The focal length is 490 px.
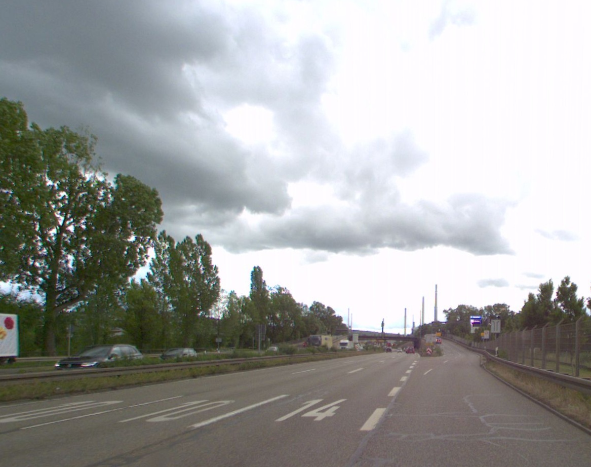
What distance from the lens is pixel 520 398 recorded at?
1169 centimetres

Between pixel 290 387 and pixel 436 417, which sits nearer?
pixel 436 417

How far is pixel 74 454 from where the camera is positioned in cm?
740

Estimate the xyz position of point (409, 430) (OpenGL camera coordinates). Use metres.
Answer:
(1.91, -3.27, -7.83)

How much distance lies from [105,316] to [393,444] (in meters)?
61.9

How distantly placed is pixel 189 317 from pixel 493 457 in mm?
83454

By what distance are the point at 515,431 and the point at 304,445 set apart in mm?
3465

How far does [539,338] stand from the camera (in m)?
18.2

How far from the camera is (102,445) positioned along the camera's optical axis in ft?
26.1

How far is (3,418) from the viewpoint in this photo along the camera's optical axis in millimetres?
12020

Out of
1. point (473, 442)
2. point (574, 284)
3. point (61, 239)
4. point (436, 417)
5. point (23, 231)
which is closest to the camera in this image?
point (473, 442)

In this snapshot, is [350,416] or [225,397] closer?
[350,416]

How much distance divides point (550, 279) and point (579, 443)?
94.8ft

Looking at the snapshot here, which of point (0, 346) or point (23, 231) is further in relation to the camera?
point (23, 231)

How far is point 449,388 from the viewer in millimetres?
15191

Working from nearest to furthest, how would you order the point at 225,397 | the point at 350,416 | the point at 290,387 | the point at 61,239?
the point at 350,416 < the point at 225,397 < the point at 290,387 < the point at 61,239

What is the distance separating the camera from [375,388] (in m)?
16.2

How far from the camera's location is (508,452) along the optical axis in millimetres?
5754

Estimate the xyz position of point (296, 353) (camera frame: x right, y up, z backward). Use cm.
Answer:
(15, -1066, -4524)

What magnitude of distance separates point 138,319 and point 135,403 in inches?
2498

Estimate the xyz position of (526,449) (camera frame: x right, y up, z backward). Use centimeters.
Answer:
(311, -285, -583)

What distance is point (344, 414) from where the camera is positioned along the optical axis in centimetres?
1013

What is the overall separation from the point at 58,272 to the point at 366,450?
191 feet
